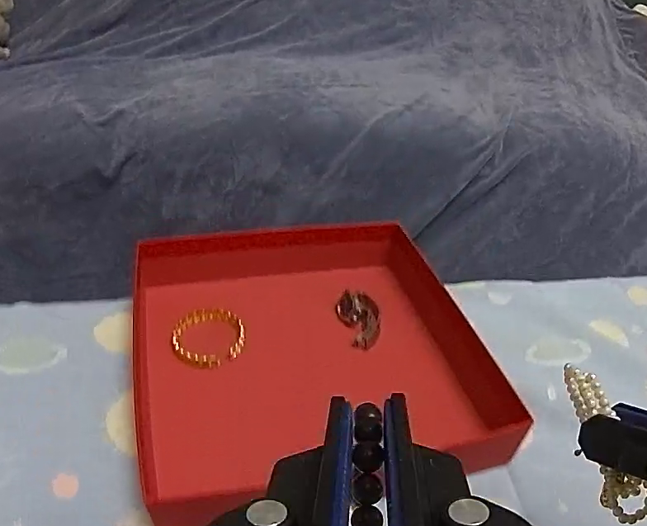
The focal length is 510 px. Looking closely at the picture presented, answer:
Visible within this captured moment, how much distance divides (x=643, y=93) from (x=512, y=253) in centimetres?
69.1

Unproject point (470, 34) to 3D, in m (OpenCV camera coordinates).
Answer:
(0.362, -0.588, 1.174)

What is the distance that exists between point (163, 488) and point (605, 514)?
29.8cm

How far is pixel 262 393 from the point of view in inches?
14.18

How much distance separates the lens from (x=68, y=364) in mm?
358

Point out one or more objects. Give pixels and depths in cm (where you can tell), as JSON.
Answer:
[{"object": "blue-covered sofa", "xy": [247, 63], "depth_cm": 97.0}, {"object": "gold ring", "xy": [207, 338]}, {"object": "dark bead bracelet", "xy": [366, 484]}, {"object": "dark ring", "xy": [360, 313]}]

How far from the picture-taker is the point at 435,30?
1.15m

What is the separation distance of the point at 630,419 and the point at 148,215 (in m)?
0.80

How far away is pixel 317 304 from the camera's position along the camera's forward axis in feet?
1.46

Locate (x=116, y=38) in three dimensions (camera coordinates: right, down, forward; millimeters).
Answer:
(-487, -520, 1039)

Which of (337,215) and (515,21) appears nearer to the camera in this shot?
(337,215)

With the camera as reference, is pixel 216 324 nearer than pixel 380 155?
Yes

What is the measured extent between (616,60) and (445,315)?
126.0 centimetres

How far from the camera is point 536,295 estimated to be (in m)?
0.48

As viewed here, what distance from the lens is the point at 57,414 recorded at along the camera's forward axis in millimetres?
321

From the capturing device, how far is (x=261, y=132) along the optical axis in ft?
2.71

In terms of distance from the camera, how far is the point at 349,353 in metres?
0.40

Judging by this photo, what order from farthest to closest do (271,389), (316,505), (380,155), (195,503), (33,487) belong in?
(380,155) → (271,389) → (33,487) → (195,503) → (316,505)
